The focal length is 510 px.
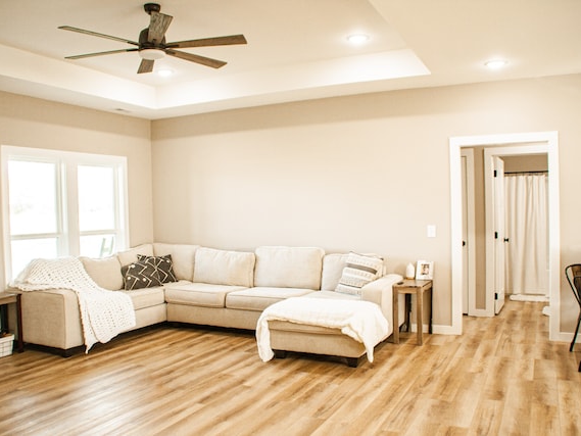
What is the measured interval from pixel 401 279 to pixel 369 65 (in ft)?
7.19

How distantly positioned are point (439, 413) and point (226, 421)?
1.39 m

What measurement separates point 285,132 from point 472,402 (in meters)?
3.71

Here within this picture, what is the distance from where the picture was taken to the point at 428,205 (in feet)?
17.7

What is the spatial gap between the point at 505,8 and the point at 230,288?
3.91 meters

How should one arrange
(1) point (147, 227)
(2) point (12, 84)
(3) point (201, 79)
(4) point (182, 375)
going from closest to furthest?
(4) point (182, 375), (2) point (12, 84), (3) point (201, 79), (1) point (147, 227)

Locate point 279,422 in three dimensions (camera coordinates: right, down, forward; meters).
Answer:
(-0.07, 1.30, 3.24)

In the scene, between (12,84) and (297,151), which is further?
(297,151)

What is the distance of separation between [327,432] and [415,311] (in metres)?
2.64

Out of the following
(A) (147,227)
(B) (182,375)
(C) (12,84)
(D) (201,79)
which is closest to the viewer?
(B) (182,375)

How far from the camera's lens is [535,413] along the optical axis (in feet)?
10.8

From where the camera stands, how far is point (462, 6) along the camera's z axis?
315 cm

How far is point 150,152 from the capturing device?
23.1ft

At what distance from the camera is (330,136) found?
5831 millimetres

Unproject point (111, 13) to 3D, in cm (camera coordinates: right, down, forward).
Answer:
(-137, -157, 391)

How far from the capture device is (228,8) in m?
3.83

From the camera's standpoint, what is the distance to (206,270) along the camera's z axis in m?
6.20

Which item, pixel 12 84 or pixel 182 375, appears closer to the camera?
pixel 182 375

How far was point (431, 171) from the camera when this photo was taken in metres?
5.36

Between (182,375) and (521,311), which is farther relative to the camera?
(521,311)

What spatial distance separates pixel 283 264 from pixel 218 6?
2.96 m

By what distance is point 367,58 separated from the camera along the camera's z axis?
5.05 m

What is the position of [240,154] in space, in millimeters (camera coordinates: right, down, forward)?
(-629, -796, 6404)
